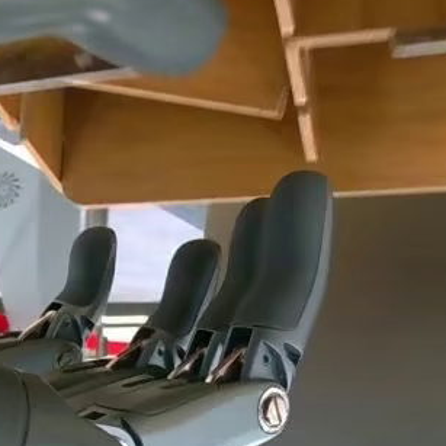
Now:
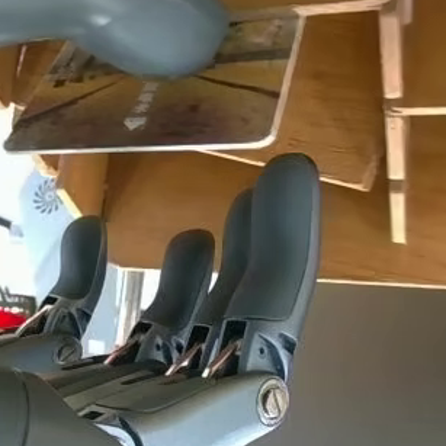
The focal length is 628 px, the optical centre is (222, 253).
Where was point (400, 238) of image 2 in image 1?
[312, 156]
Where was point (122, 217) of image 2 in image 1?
[79, 165]
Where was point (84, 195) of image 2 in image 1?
[46, 145]
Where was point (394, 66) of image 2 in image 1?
[285, 4]
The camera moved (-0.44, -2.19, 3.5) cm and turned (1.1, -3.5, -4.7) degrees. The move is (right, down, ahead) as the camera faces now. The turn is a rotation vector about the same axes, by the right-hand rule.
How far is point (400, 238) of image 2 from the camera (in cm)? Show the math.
Match in image 1: (312, 156)
Lens distortion: small
With the camera's turn undone = (312, 156) rotated by (-1.1, 3.5, 4.7) degrees = (358, 177)
Shift in y = 177 - 238 = -61 px
Pixels from centre = 177 - 253 = -76 px
Depth = (focal length × move down - pixels from centre × move ahead) / shift = (628 × (-2.19) - (-76) × 3.5) / (-61) = (-1375.32 - (-266)) / (-61) = -1109.32 / (-61) = 18.2 cm
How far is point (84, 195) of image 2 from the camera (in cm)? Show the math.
Match in image 1: (46, 145)
Lens distortion: small
With the camera's turn undone = (46, 145) rotated by (-1.1, 3.5, 4.7) degrees = (96, 147)
Shift in y = 147 - 195 = -48 px
Pixels from centre = 147 - 253 = -106 px
Depth = (focal length × move down - pixels from centre × move ahead) / shift = (628 × (-2.19) - (-106) × 3.5) / (-48) = (-1375.32 - (-371)) / (-48) = -1004.32 / (-48) = 20.9 cm
